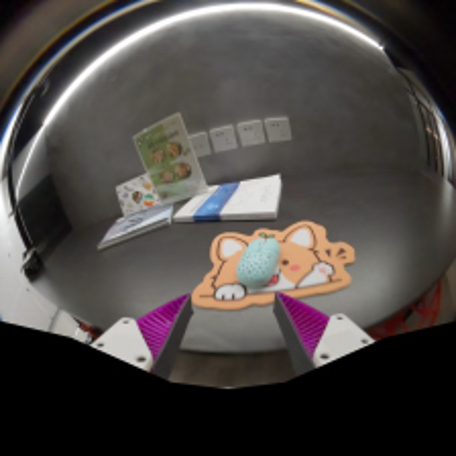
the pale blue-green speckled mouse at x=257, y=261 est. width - 6 centimeters
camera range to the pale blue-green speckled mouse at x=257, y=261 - 26 centimeters
